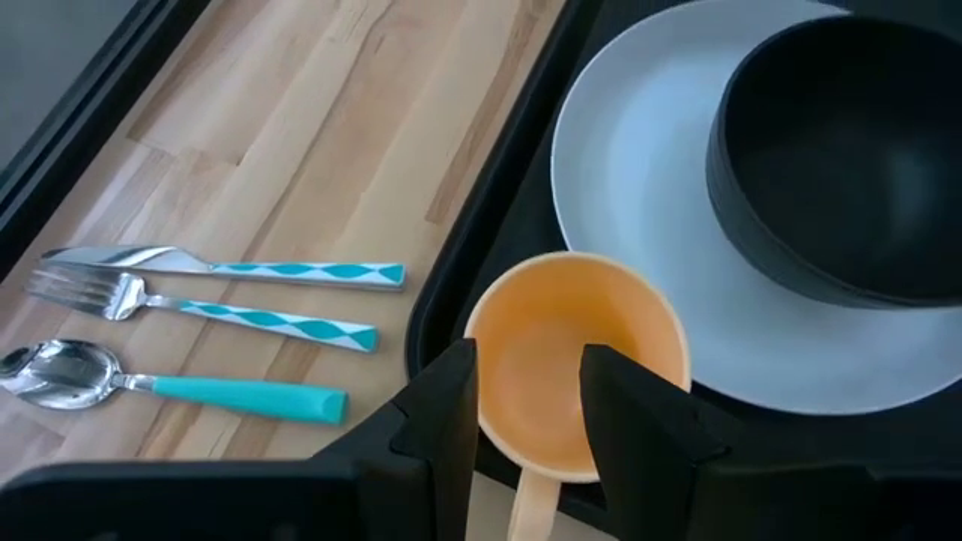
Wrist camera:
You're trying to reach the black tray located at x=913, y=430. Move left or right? right
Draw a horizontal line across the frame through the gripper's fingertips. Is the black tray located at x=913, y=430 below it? yes
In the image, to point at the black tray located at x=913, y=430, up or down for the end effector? down
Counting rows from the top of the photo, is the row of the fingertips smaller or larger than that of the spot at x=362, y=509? smaller
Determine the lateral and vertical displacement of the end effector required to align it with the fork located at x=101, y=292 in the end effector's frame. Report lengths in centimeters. 24.4 to the left and 5.4 down
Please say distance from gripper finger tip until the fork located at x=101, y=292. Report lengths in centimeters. 30.4
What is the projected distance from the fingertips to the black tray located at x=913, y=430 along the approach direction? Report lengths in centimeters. 11.5
